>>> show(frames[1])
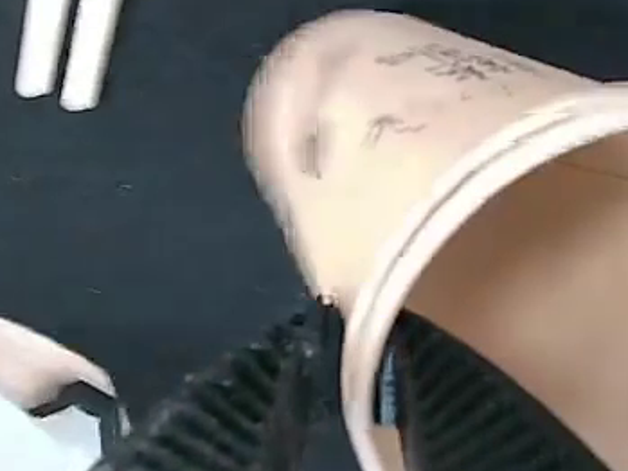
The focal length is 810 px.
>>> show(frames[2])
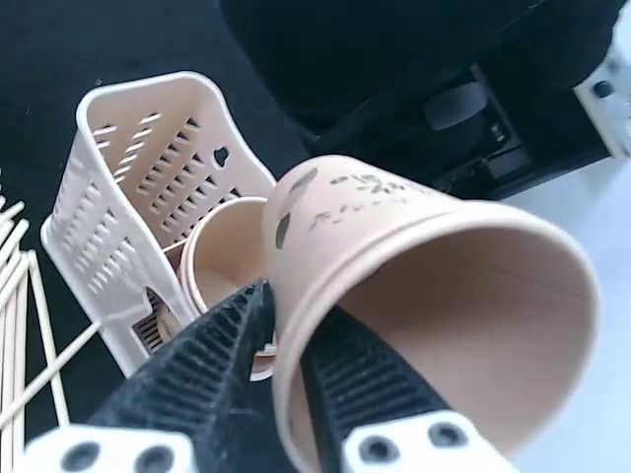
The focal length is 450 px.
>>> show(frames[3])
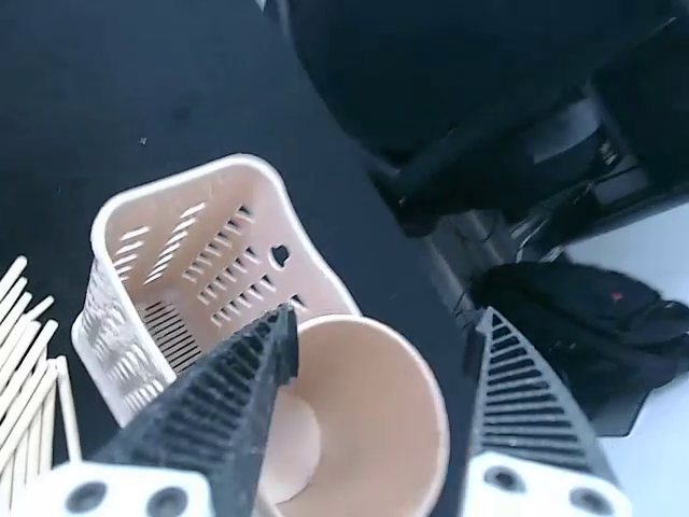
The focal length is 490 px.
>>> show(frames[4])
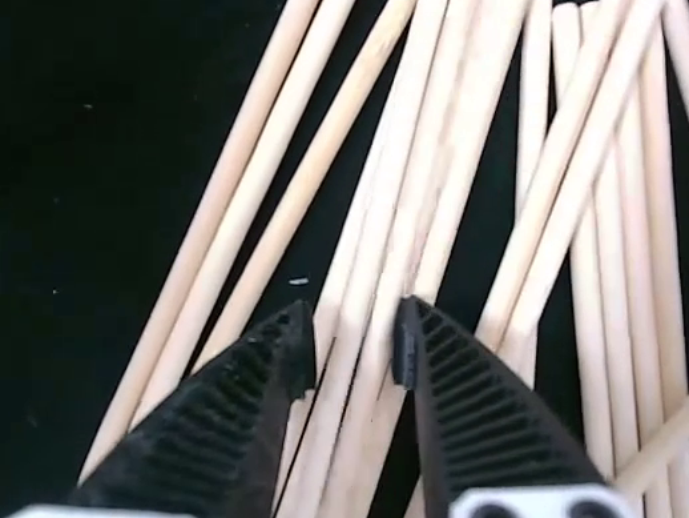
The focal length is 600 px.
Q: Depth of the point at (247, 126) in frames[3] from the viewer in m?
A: 0.405
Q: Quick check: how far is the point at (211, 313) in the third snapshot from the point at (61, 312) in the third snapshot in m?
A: 0.087
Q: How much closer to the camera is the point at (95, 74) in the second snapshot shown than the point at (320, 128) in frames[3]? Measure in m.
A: 0.070
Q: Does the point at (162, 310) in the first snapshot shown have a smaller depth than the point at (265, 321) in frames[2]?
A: nope
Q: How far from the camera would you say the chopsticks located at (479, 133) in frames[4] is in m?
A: 0.126
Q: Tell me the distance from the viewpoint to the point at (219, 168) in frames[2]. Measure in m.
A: 0.279
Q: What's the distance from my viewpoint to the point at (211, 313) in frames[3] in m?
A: 0.326
